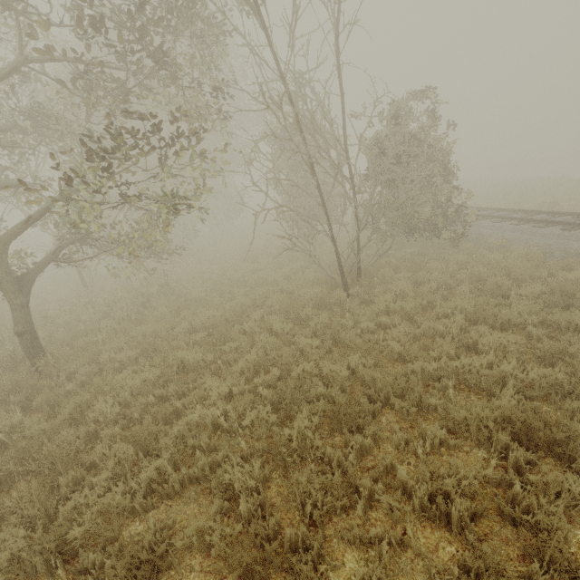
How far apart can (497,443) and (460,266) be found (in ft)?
24.0

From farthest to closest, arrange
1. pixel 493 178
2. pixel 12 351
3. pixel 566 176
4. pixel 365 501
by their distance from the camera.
pixel 493 178 > pixel 566 176 > pixel 12 351 > pixel 365 501

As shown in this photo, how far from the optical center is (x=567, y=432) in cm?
345

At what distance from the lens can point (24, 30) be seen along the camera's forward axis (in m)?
6.75

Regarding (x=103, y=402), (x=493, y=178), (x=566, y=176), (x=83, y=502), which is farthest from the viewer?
(x=493, y=178)

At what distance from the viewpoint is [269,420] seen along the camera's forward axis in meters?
4.58

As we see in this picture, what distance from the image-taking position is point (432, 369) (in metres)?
5.31

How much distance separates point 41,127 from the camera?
8906 mm

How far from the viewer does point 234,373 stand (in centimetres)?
604

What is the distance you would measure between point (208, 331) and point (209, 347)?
98 centimetres

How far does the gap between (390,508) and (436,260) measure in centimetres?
923

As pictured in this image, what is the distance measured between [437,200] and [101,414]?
12062 millimetres

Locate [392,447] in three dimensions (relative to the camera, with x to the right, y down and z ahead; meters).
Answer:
(1.48, 2.26, 4.17)

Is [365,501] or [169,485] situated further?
[169,485]

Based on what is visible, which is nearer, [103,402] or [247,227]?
[103,402]

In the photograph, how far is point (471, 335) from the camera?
5.99 metres

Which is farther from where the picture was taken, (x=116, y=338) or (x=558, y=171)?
(x=558, y=171)

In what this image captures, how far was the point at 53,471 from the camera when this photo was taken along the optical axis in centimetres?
433

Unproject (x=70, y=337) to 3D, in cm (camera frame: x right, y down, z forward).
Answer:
(-711, 154, 938)

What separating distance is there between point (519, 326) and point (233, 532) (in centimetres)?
646

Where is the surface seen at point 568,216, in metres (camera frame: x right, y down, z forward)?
(11.36, -3.01, 11.82)

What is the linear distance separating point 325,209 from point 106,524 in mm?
7441

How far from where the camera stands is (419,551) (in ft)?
9.71
